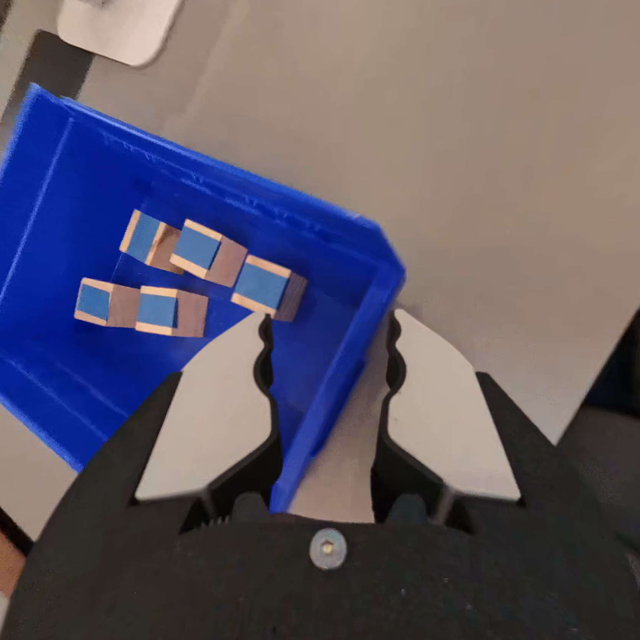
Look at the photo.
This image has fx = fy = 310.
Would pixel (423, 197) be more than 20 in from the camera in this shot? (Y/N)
N.
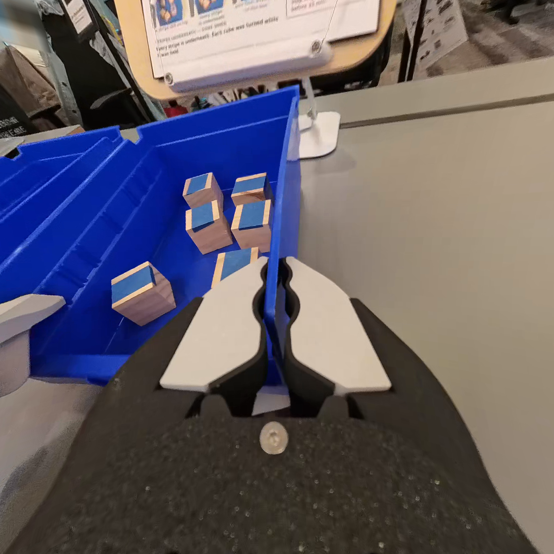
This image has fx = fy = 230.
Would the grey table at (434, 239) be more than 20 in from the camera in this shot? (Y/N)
N.
